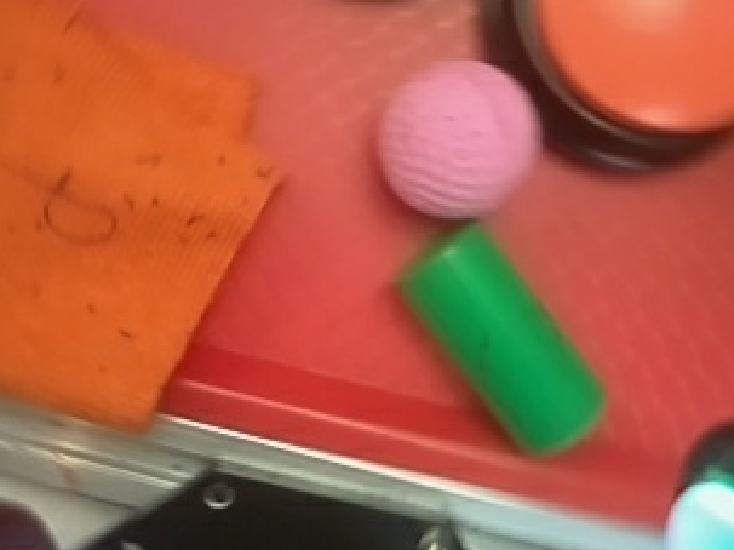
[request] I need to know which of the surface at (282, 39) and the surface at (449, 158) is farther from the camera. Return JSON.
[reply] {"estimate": "surface at (282, 39)"}
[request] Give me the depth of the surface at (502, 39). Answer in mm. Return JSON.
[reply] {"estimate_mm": 220}
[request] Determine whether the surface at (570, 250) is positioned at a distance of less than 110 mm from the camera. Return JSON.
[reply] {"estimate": false}
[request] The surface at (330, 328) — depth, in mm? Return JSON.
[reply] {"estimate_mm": 232}
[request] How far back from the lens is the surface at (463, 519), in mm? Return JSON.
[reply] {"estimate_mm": 227}
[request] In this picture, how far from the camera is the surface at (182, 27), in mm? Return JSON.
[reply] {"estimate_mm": 226}
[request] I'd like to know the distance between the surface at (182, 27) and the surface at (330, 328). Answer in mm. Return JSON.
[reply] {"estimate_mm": 96}
